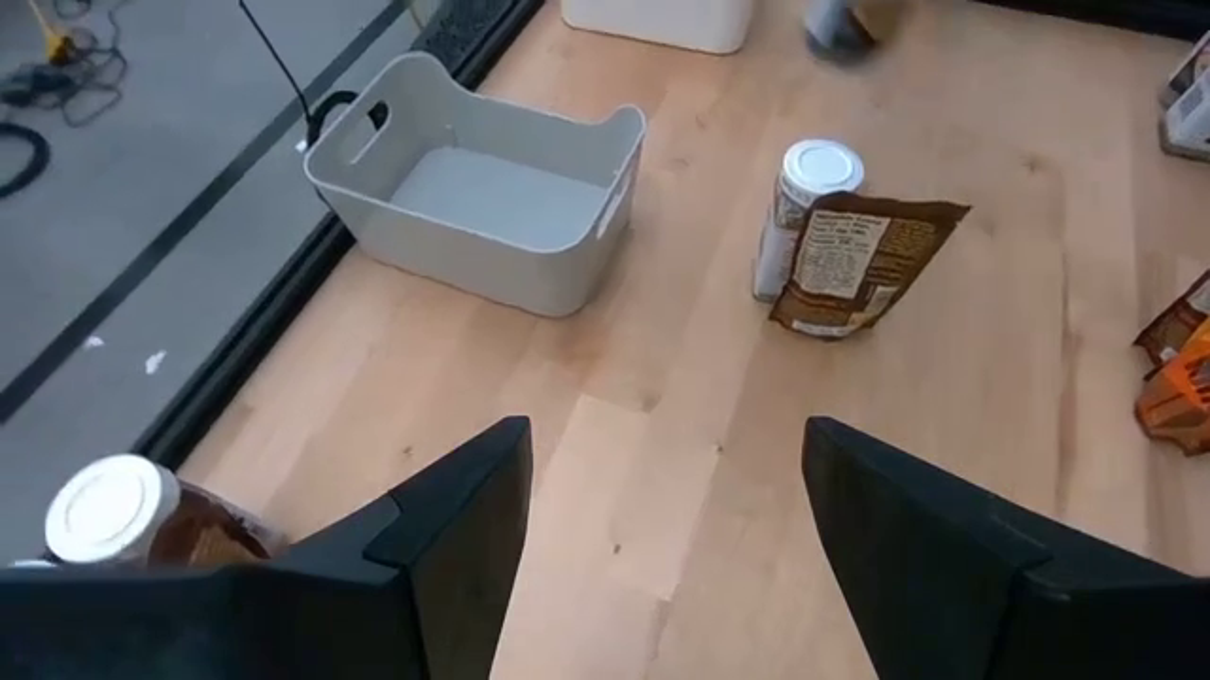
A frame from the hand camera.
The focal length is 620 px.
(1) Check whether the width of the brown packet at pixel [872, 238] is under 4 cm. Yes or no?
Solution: No.
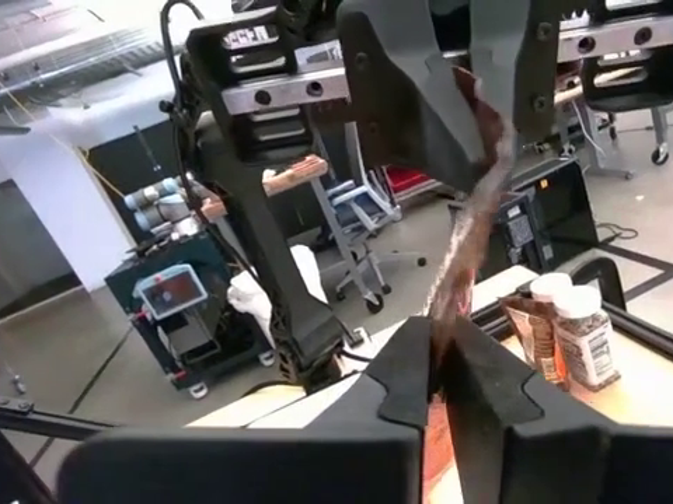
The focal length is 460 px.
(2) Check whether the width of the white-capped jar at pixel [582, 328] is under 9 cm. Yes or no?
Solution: Yes.
